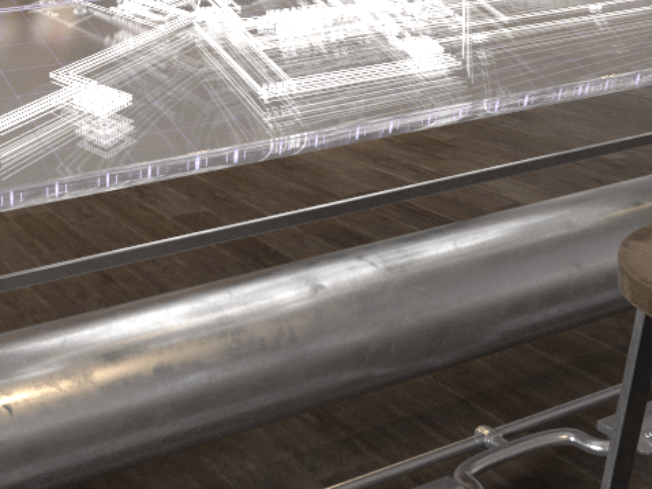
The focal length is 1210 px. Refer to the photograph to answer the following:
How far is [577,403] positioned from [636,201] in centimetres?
32

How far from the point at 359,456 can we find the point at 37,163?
2.96 feet

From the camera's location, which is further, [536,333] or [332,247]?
[332,247]

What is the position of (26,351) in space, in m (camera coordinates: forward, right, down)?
(1.42, -0.35, 0.12)

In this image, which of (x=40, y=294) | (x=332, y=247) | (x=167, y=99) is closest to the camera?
(x=167, y=99)

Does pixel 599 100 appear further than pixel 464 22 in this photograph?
Yes

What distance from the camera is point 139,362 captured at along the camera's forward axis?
1.45m

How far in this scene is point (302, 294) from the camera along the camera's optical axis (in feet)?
5.16

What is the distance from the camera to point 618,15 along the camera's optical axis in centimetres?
157

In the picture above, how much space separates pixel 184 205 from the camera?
10.5ft

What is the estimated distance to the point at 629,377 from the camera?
1.26 metres

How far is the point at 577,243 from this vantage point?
176 centimetres

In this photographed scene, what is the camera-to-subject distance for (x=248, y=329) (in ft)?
4.99

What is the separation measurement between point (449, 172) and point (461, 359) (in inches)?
66.5

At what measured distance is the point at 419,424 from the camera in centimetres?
196

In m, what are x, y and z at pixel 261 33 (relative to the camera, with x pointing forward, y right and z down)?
(1.41, -0.08, -0.25)

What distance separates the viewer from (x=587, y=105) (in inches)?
159

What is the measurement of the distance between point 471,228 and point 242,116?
0.58 m

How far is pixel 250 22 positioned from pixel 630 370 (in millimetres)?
593

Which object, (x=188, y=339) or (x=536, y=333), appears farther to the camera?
(x=536, y=333)

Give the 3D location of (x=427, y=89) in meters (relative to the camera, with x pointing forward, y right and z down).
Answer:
(1.34, 0.11, -0.17)

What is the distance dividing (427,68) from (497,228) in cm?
42

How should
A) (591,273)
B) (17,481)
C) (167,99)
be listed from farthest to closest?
1. (591,273)
2. (17,481)
3. (167,99)
